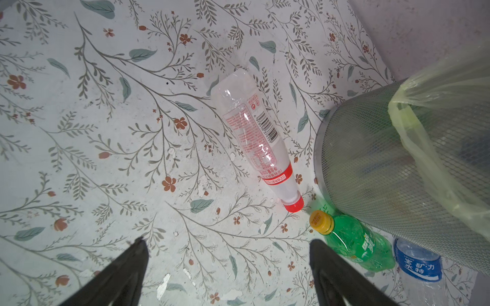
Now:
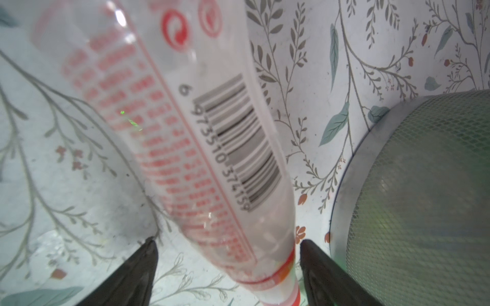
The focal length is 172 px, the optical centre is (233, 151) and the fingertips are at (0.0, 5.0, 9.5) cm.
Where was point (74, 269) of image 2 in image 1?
[210, 191]
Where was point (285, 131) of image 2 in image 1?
[279, 128]
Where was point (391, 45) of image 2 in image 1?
[320, 82]
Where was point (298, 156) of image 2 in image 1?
[288, 139]
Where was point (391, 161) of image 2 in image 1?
[331, 132]
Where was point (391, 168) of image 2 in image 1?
[332, 135]
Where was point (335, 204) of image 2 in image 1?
[314, 161]
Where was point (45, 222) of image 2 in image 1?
[202, 172]
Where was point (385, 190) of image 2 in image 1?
[332, 146]
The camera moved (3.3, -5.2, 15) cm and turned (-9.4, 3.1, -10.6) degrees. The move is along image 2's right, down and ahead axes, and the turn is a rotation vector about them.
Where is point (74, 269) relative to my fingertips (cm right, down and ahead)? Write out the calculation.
In image 1: (210, 191)
Lens distortion: small
Corrected for the turn = (210, 191) rotated by (9.4, -3.1, 10.6) degrees = (197, 157)
Parallax in x = 197 − 74 = 123 px
Pixels from centre = 197 − 233 = -36 px
Depth = (focal length × move right − pixels from centre × move ahead) / parallax = (172 × 3.3 − (-36) × 15) / 123 = (567.6 − (-540)) / 123 = 1107.6 / 123 = 9.0 cm
Right of the camera ≈ -8.3 cm
Down from the camera ≈ 5.9 cm
Offset = (right, down, depth) − fingertips = (-8.3, 5.9, 9.0) − (0.0, 5.0, 9.5) = (-8.3, 0.9, -0.5) cm
If I closed now, would that point be between the fingertips? no
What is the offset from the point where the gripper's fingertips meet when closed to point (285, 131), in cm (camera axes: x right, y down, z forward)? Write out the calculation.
In image 1: (279, 128)
Lens distortion: small, but non-square pixels can throw off triangulation
Depth by eye ≈ 11.8 cm
Right of the camera = (x − centre x) × depth / focal length = (285 − 233) × 11.8 / 172 = 3.6 cm
Down from the camera = (y − centre y) × depth / focal length = (131 − 151) × 11.8 / 172 = -1.4 cm
Offset = (right, down, depth) − fingertips = (3.6, -1.4, 11.8) − (0.0, 5.0, 9.5) = (3.6, -6.4, 2.3) cm
If I closed now, would that point be between the fingertips? no
